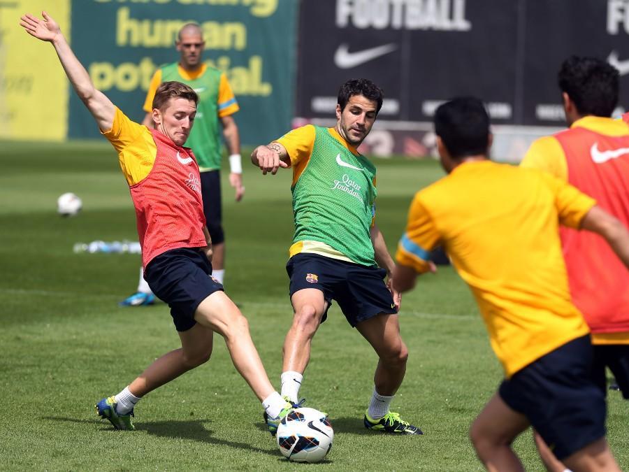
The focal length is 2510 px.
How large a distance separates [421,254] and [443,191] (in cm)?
27

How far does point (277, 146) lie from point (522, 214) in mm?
4716

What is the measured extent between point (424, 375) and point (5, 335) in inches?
160

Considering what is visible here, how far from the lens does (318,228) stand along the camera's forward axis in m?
14.2

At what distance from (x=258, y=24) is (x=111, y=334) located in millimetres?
50594

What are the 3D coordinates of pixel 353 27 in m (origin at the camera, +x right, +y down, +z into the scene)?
(1.05, -5.65, 68.07)

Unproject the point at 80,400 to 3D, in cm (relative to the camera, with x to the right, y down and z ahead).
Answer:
(-146, 102, 1563)

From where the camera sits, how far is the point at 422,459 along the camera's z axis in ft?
42.6

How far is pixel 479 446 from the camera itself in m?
9.63

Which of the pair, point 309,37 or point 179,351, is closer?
point 179,351

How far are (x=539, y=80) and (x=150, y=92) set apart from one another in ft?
145

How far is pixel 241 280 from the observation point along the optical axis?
27.3 meters

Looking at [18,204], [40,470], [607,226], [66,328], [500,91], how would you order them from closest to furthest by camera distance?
[607,226], [40,470], [66,328], [18,204], [500,91]

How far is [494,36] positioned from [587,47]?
268cm

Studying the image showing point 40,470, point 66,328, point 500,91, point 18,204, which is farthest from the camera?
point 500,91

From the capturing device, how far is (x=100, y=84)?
7136cm

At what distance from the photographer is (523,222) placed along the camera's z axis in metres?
9.17

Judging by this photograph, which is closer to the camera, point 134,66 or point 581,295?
point 581,295

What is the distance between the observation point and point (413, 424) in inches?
583

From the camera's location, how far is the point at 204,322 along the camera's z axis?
13.1 m

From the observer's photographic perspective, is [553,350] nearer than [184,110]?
Yes

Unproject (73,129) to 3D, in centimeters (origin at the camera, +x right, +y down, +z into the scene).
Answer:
(-701, -311, 7279)

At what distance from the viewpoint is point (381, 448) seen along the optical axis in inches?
532
